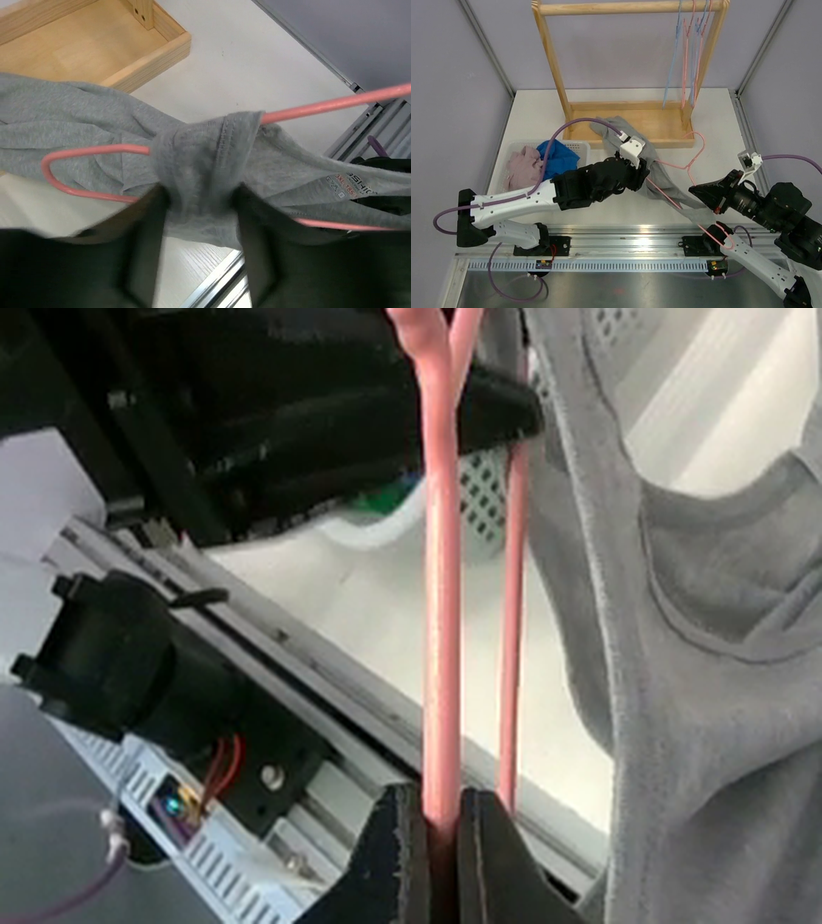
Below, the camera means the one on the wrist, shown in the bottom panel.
What is the distance between the camera and point (x=298, y=681)?
A) 0.33 m
B) 0.47 m
C) 0.69 m
D) 1.00 m
=> C
Given point (x=424, y=920) and point (x=145, y=455), return the one farther from the camera.
A) point (x=145, y=455)
B) point (x=424, y=920)
=> A
Determine the distance from point (x=640, y=337) to point (x=424, y=920).
A) 5.79 m
B) 0.58 m
C) 2.68 m
D) 1.24 m
=> B
What's the camera's distance to point (x=439, y=879)?
A) 0.11 m
B) 0.06 m
=> A
